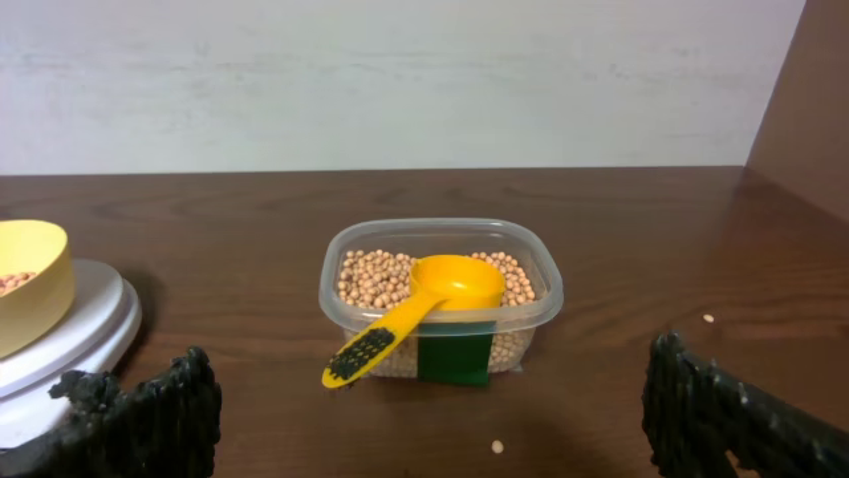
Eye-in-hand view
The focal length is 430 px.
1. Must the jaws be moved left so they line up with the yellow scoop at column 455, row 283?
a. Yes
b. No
b. No
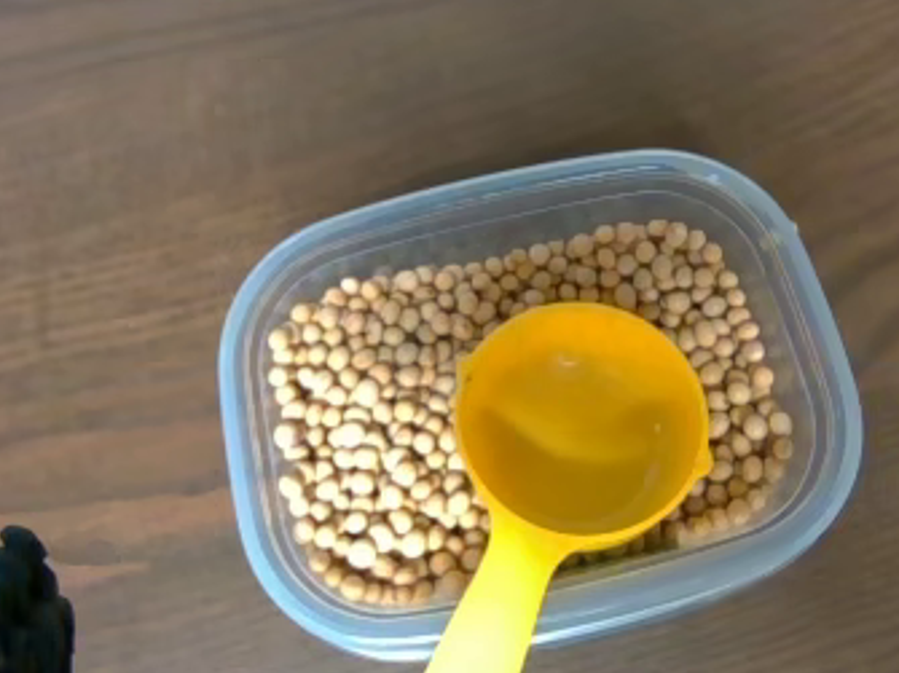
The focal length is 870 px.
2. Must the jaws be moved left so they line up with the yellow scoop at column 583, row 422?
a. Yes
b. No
b. No
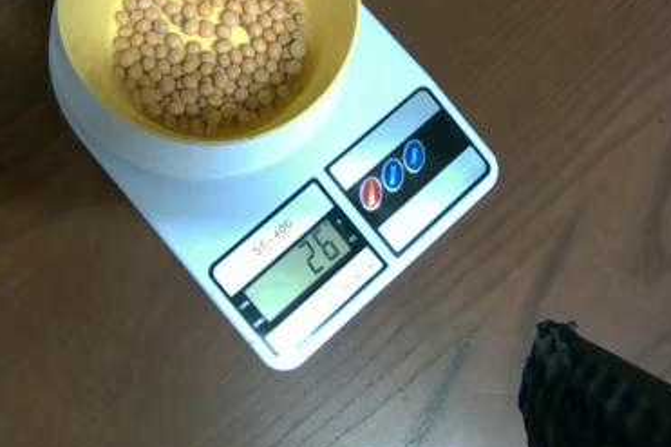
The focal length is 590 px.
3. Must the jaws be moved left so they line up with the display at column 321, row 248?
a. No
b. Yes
a. No
